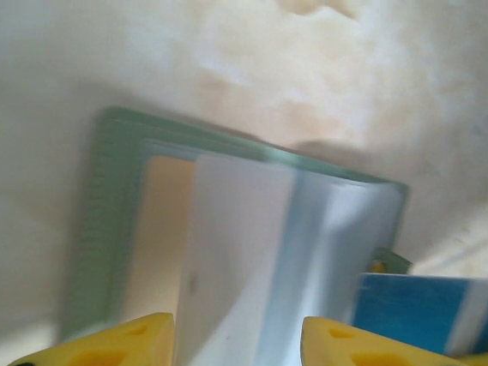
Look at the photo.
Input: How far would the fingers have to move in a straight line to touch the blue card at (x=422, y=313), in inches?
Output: 2.7 in
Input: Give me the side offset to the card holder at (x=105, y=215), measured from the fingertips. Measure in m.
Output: left 0.039 m
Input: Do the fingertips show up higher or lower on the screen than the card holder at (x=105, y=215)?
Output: lower
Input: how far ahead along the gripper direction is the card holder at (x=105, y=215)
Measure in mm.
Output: 19 mm
